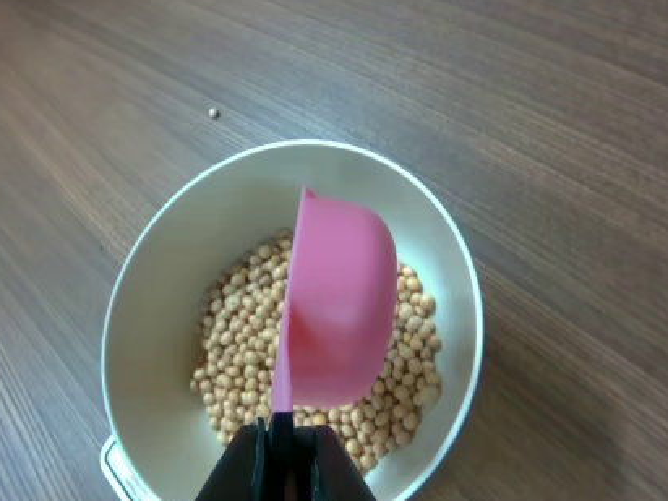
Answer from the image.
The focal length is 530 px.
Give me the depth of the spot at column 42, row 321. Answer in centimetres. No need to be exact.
approximately 39 centimetres
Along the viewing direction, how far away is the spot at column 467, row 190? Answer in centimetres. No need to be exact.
approximately 31 centimetres
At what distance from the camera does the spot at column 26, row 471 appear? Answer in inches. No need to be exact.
approximately 14 inches
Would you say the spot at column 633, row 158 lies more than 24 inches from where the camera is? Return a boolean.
false
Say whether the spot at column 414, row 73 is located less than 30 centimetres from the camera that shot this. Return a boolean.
false
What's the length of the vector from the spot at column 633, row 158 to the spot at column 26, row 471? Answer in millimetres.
approximately 432 millimetres
